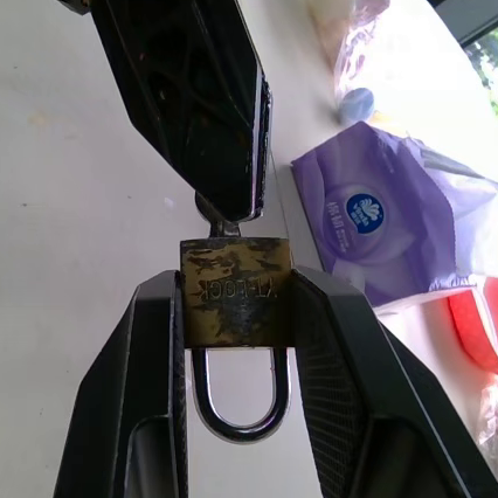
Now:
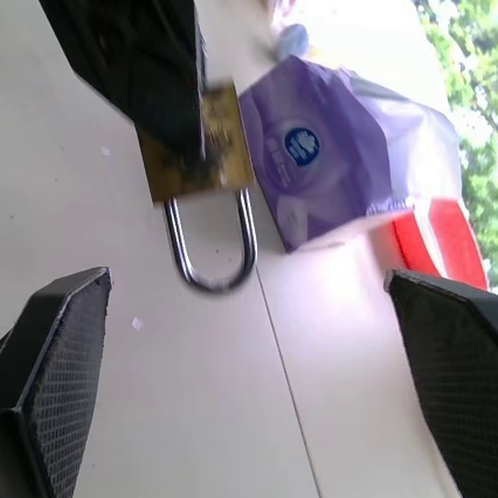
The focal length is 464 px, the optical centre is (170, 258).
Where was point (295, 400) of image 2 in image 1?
hidden
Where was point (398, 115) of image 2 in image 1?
[467, 190]
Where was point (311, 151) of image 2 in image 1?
[374, 219]
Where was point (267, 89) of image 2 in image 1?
[332, 152]
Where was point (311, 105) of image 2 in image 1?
[377, 173]
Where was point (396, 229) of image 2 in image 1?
[451, 304]
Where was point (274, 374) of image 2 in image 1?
hidden
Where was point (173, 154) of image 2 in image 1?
moved
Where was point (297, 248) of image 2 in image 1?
hidden
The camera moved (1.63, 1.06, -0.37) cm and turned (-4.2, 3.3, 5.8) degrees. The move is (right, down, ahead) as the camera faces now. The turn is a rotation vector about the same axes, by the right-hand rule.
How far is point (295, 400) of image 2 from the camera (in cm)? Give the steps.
Match in image 1: hidden, so can't triangulate
Estimated depth ≈ 28.3 cm
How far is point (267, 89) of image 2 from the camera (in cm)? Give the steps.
Match in image 1: (332, 152)
Lens distortion: small
With the camera's turn undone = (332, 152) rotated by (4.2, -3.3, -5.8) degrees = (292, 103)
Shift in x = 292 − 267 = 25 px
Pixels from centre = 292 − 170 = 122 px
Depth = (focal length × move right − pixels from centre × move ahead) / shift = (464 × 1.63 − 122 × (-0.37)) / 25 = (756.32 − (-45.14)) / 25 = 801.46 / 25 = 32.1 cm
